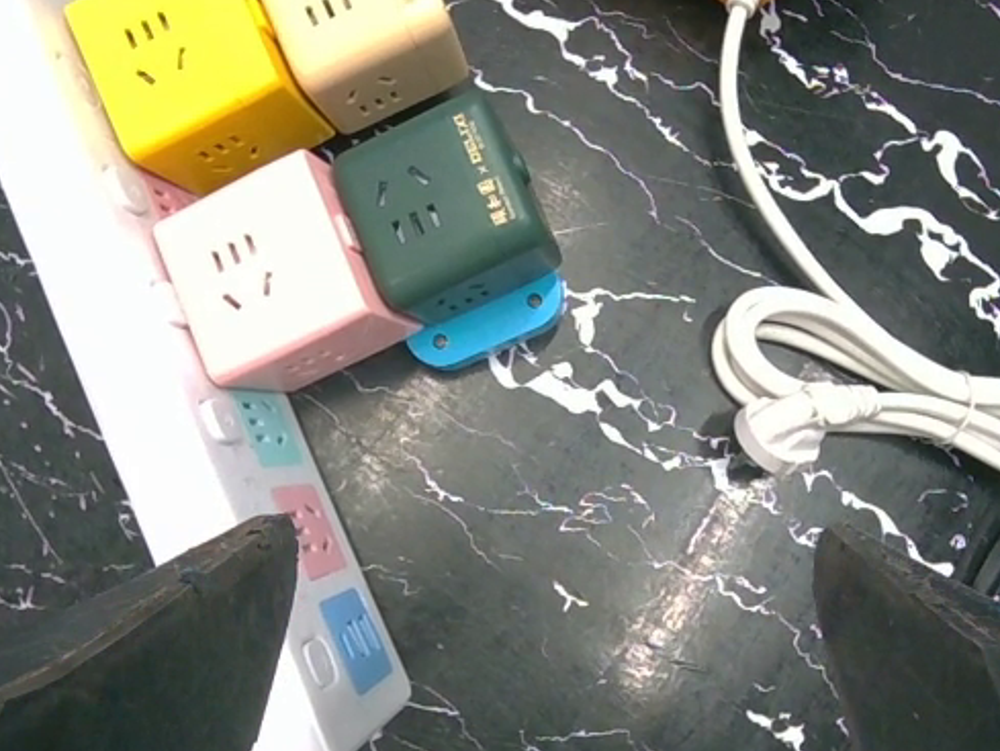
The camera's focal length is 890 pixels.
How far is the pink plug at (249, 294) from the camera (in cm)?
29.2
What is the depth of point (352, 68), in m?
0.306
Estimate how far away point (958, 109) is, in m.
0.403
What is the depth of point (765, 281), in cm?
38.3
